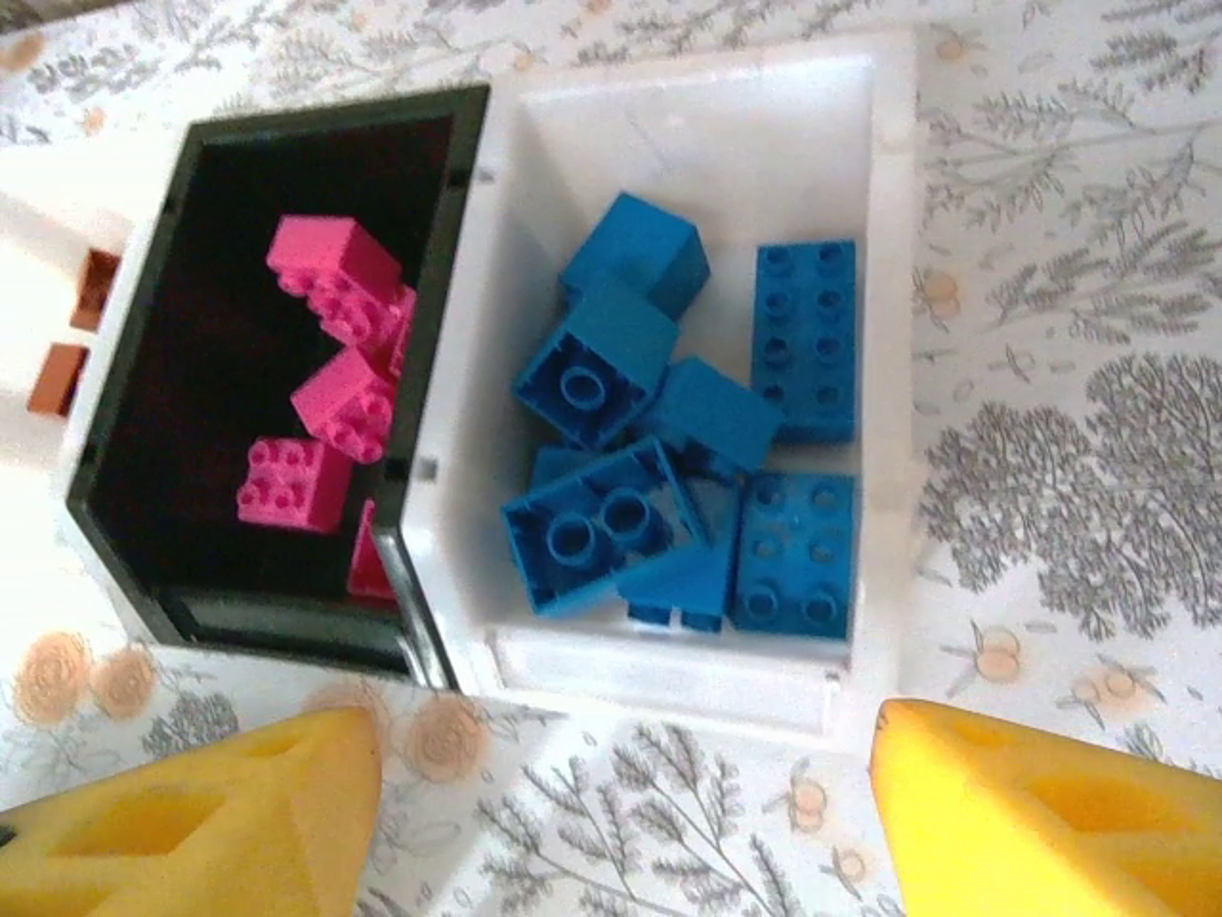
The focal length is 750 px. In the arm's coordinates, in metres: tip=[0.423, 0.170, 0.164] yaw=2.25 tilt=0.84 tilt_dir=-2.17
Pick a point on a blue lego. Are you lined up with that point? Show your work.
Blue lego: pixel (804, 342)
Where the gripper would land, going straight down: (752, 736)
Error right in the picture ≈ 0.024 m
Error up in the picture ≈ 0.114 m
Picture right, in the arm's axes = (cos(yaw), sin(yaw)) = (cos(2.25), sin(2.25)) = (-0.628, 0.778)
Picture up, in the arm's axes = (-sin(yaw), cos(yaw)) = (-0.778, -0.628)
Move = error right × picture right + error up × picture up = 0.024 × (-0.628, 0.778) + 0.114 × (-0.778, -0.628) = (-0.104, -0.053) m
Goal = tip + move = (0.423, 0.170) + (-0.104, -0.053) = (0.319, 0.117) m
Length of the move = √((-0.104)² + (-0.053)²) = 0.117 m
Lined up (within 0.02 m)? 0.117 ≥ 0.02, so no
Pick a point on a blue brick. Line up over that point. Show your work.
Blue brick: pixel (596, 373)
Where the gripper would land, going straight down: (752, 736)
Error right in the picture ≈ -0.033 m
Error up in the picture ≈ 0.097 m
Picture right, in the arm's axes = (cos(yaw), sin(yaw)) = (cos(2.25), sin(2.25)) = (-0.628, 0.778)
Picture up, in the arm's axes = (-sin(yaw), cos(yaw)) = (-0.778, -0.628)
Move = error right × picture right + error up × picture up = -0.033 × (-0.628, 0.778) + 0.097 × (-0.778, -0.628) = (-0.055, -0.087) m
Goal = tip + move = (0.423, 0.170) + (-0.055, -0.087) = (0.368, 0.083) m
Length of the move = √((-0.055)² + (-0.087)²) = 0.103 m
Lined up already (within 0.02 m)? 0.103 ≥ 0.02, so no
